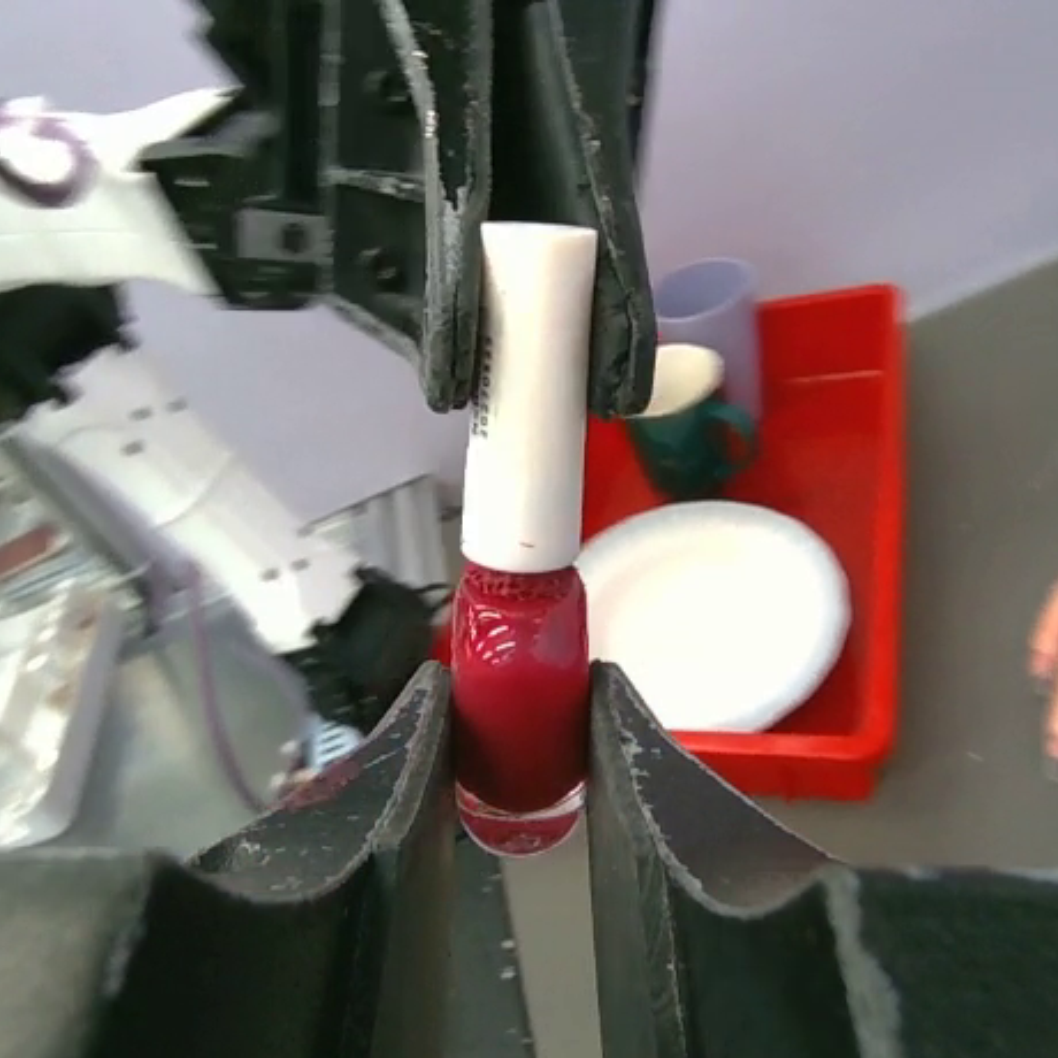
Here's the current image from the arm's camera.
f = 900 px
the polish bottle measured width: 0.016 m.
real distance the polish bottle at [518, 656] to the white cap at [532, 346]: 0.039 m.
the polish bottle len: 0.087 m.
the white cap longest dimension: 0.043 m.
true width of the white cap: 0.013 m.
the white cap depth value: 0.110 m.
